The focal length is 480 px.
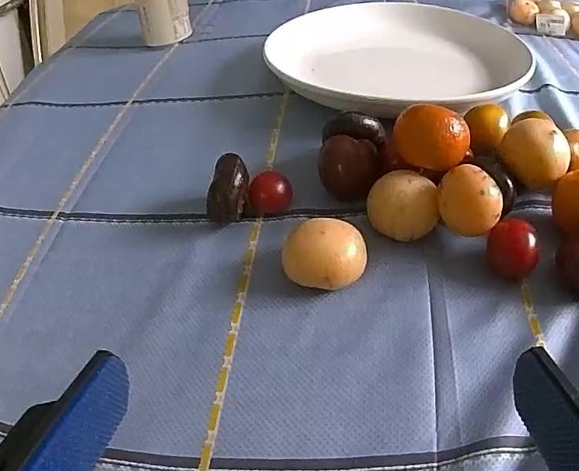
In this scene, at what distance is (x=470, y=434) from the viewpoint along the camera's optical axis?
185 mm

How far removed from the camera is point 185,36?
553mm

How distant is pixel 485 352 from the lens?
21.5cm

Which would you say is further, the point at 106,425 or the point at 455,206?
the point at 455,206

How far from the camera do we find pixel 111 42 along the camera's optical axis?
0.581 metres

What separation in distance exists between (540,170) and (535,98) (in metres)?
0.175

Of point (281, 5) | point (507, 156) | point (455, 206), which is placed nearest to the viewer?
point (455, 206)

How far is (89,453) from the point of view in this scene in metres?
0.090

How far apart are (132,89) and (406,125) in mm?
317

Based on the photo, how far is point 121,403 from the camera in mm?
109

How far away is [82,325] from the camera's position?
0.251m

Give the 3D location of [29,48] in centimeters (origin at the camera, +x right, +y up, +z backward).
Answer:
(-96.0, 66.3, -146.3)

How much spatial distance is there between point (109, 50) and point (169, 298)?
43.7cm

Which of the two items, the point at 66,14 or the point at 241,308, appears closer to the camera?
the point at 241,308

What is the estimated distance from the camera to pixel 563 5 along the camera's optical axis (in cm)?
51.6

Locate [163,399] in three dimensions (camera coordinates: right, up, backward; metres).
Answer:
(-0.061, -0.078, -0.214)

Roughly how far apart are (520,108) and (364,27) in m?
0.208

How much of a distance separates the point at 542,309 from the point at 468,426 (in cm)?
8.2

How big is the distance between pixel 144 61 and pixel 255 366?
42.3cm

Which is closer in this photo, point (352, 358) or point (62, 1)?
point (352, 358)

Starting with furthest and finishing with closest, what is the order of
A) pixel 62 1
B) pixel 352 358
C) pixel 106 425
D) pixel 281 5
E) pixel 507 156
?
1. pixel 62 1
2. pixel 281 5
3. pixel 507 156
4. pixel 352 358
5. pixel 106 425

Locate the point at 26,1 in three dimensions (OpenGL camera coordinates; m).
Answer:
(-0.948, 0.807, -1.361)

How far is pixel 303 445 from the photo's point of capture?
7.57 inches
